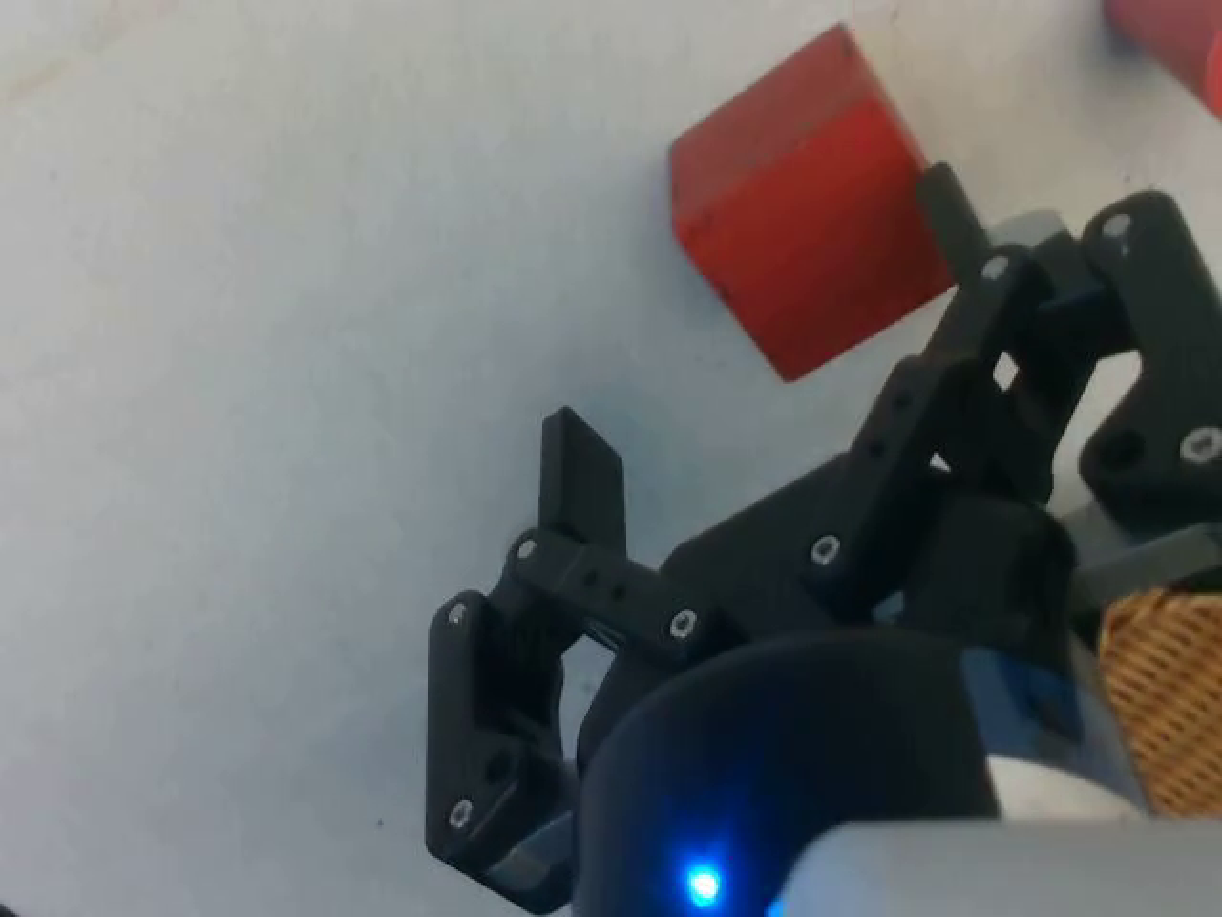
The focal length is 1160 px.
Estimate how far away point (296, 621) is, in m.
0.388
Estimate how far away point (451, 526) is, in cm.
36.1
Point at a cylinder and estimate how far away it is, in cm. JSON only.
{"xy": [1169, 35], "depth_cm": 22.9}
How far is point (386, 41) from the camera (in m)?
0.272
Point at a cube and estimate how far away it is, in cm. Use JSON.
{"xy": [810, 201], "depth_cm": 23.3}
